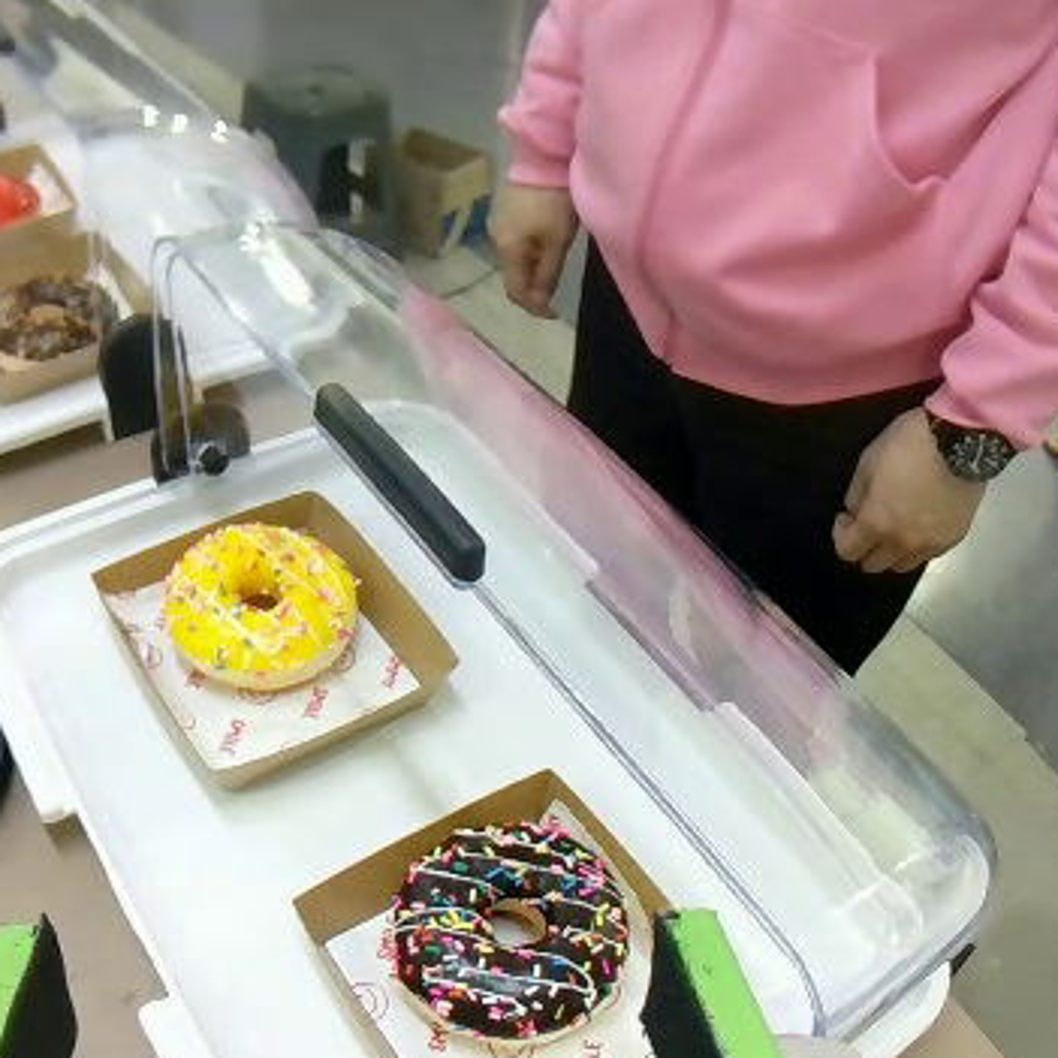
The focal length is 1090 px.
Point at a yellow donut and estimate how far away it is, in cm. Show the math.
Location: (260, 601)
Edge pixels: (167, 607), (357, 607)
Apparent size = 357 - 167 = 190 px
True size ≈ 9.2 cm
Depth = focal length × true size / apparent size = 1090 × 9.2 / 190 = 52.8 cm
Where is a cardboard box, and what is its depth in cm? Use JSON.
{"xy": [387, 604], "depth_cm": 54.0}
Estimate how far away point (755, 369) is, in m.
0.706
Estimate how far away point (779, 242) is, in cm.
59.4
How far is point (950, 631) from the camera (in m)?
1.754
